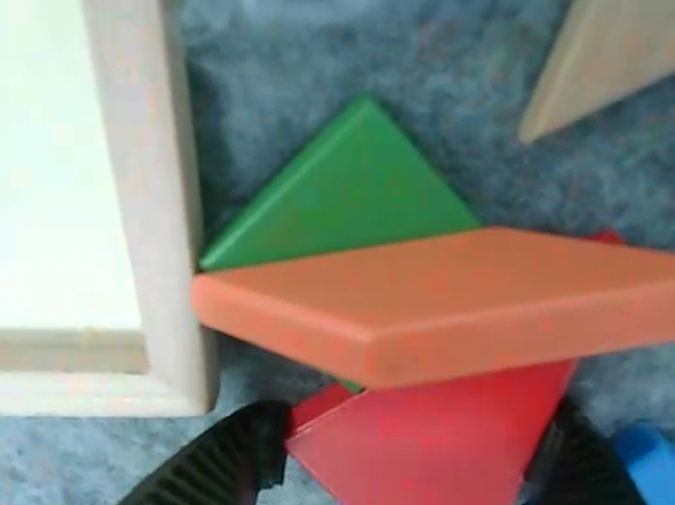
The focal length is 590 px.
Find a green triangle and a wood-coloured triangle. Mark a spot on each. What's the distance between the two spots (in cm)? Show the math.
Green triangle: at (344, 182), depth ≈ 8.5 cm
Wood-coloured triangle: at (624, 44), depth ≈ 7.6 cm
Difference across the image ≈ 3.9 cm
Depth difference = 8.5 − 7.6 = 0.9 cm
Straight-line distance = √(difference across the image² + depth difference²) = √(3.9² + 0.9²) = 4.0 cm
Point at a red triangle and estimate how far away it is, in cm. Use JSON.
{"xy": [429, 483], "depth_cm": 11.1}
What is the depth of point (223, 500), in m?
0.09
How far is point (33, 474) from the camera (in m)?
0.12
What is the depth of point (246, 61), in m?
0.08
